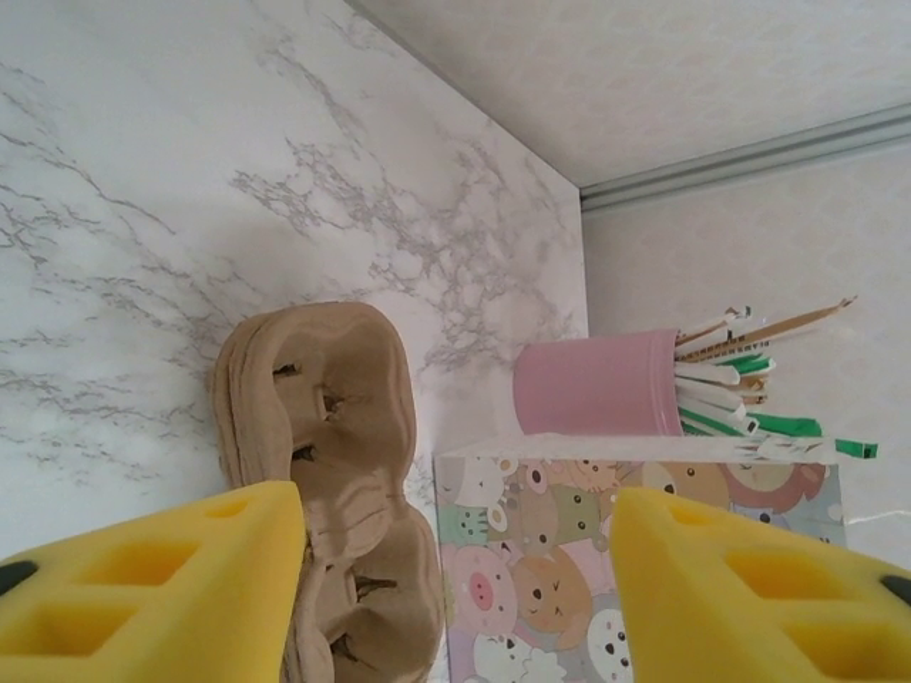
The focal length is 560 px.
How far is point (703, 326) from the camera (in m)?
0.487
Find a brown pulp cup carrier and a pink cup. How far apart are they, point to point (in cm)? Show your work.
Brown pulp cup carrier: at (311, 384), depth ≈ 30.7 cm
Pink cup: at (599, 384), depth ≈ 52.3 cm
Offset in the image plane ≈ 21.6 cm
Depth offset = 52.3 − 30.7 = 21.6 cm
Total distance = √(offset in the image plane² + depth offset²) = √(21.6² + 21.6²) = 30.5 cm
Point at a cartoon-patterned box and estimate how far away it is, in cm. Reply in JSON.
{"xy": [533, 605], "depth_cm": 39.2}
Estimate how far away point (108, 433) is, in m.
0.247
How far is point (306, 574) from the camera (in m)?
0.248
